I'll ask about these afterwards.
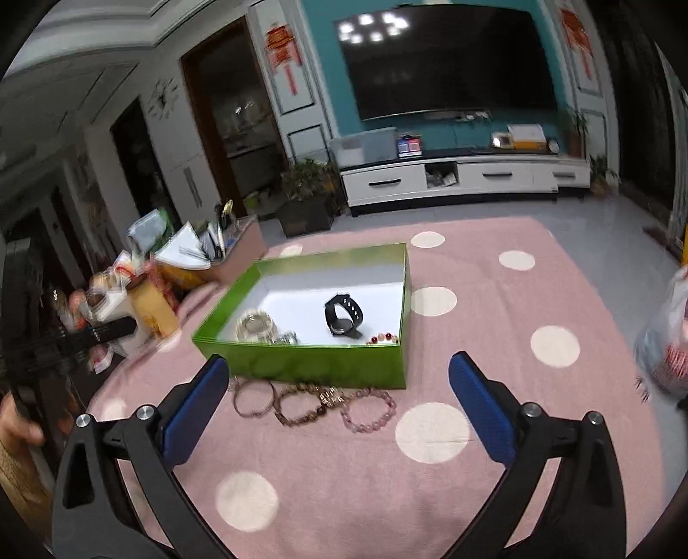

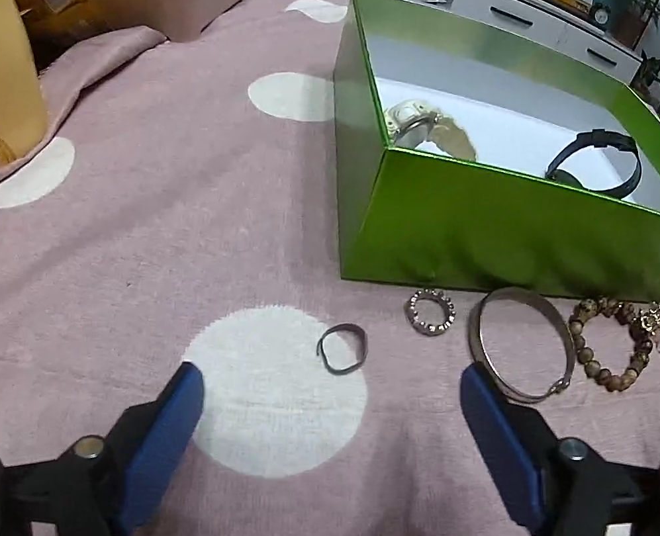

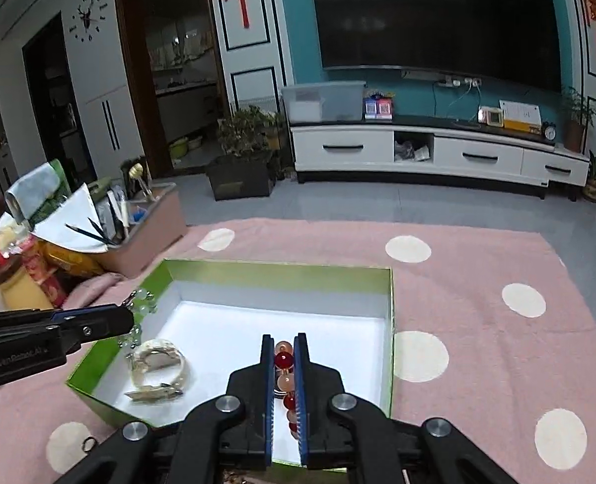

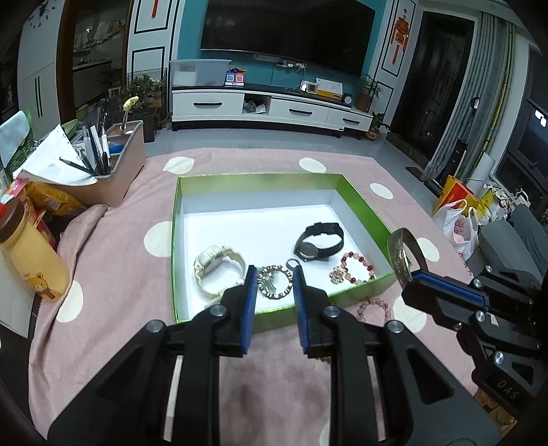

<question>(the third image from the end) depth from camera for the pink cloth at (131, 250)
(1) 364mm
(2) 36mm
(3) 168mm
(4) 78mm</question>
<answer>(3)</answer>
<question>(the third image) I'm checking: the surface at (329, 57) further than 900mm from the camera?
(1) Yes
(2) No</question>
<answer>(1)</answer>
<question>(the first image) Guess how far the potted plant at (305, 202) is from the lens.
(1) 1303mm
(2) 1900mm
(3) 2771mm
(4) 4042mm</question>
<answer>(2)</answer>
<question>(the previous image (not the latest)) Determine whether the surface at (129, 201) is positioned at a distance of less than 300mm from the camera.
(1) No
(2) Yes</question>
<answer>(1)</answer>
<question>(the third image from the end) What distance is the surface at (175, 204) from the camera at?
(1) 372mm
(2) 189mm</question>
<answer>(2)</answer>
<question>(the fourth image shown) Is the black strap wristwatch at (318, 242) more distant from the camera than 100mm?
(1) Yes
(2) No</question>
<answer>(1)</answer>
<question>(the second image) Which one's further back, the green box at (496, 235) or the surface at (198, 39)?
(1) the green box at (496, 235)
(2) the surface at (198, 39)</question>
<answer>(2)</answer>
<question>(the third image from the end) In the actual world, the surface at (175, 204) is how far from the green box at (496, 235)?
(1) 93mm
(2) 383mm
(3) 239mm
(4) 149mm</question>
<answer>(4)</answer>
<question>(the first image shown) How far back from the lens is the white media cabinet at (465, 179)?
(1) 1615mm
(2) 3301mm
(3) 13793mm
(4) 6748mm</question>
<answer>(1)</answer>
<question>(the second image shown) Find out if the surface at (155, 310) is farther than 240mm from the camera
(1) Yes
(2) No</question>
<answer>(2)</answer>
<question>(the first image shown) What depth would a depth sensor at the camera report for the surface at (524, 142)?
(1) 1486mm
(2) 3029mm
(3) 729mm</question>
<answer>(1)</answer>
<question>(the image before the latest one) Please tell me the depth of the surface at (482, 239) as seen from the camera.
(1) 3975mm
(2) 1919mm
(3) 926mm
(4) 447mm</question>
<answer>(4)</answer>
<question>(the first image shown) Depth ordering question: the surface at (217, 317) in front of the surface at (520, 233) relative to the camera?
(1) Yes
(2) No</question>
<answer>(1)</answer>
